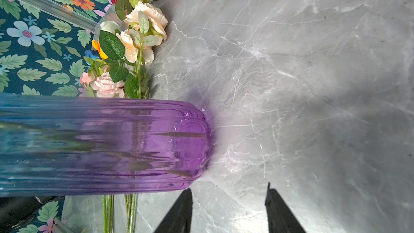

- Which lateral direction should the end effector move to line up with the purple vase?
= left
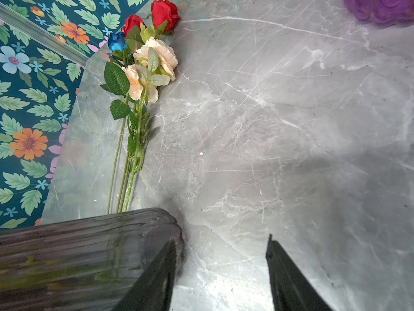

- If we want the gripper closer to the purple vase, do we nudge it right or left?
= right
